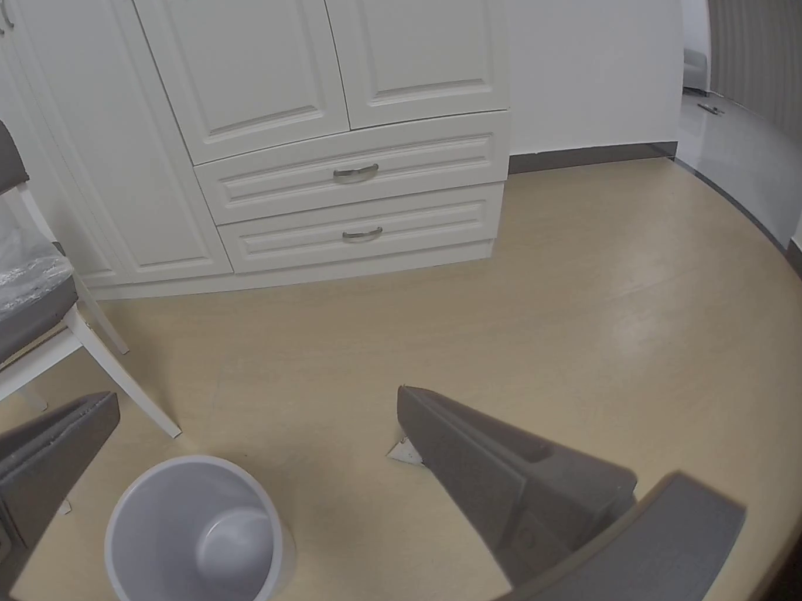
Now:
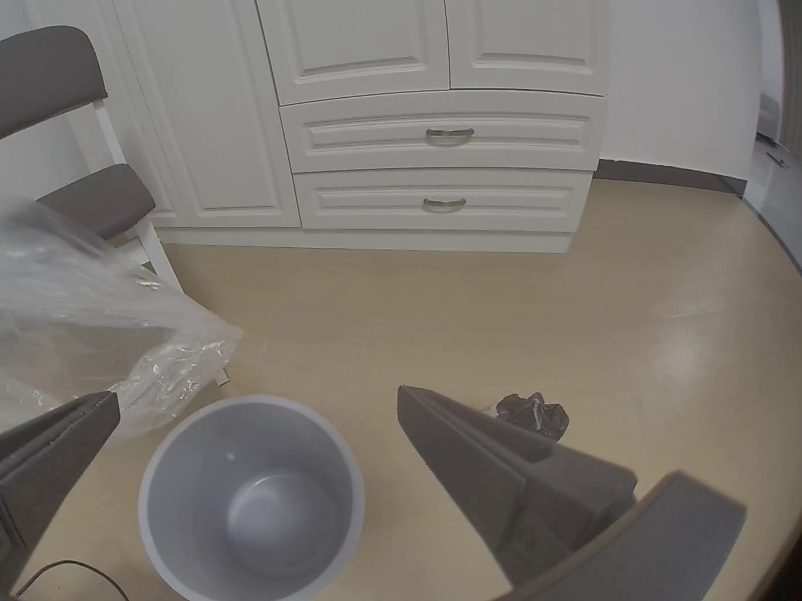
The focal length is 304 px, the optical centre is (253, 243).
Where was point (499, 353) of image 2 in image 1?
[428, 369]
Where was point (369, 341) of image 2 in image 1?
[305, 375]
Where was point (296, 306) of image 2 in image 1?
[236, 350]
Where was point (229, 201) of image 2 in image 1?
[163, 256]
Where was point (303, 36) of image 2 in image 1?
[206, 98]
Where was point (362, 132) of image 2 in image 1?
[273, 180]
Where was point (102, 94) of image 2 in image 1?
[24, 177]
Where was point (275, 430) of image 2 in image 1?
[213, 480]
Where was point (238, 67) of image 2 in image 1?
[150, 132]
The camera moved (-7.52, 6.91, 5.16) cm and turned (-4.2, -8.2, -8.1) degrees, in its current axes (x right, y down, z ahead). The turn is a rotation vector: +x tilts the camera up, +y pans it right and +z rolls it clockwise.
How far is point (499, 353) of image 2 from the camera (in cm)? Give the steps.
Match in image 1: (428, 369)
Lens distortion: too large to triangulate
Depth by eye ≈ 49.7 cm
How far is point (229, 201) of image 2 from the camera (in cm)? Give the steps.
Match in image 1: (163, 256)
Lens distortion: small
With the camera's turn undone = (163, 256) rotated by (4.2, 8.2, 8.1) degrees = (209, 224)
Shift in y = 224 - 201 = 23 px
Pixels from centre = 224 - 243 = -19 px
Depth = (focal length · move down - pixels from centre · move ahead) / shift = (304 · 6.91 - (-19) · 5.16) / 23 = (2100.64 - (-98.04)) / 23 = 2198.68 / 23 = 95.6 cm
